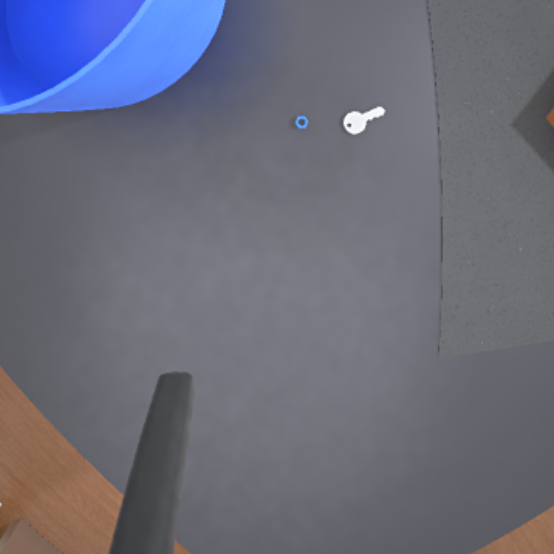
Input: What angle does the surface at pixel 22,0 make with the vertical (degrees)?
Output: Approximately 90°.
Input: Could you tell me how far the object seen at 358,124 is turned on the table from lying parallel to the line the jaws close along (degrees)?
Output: Approximately 36°.
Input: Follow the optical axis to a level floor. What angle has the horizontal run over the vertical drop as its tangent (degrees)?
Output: Approximately 19°.
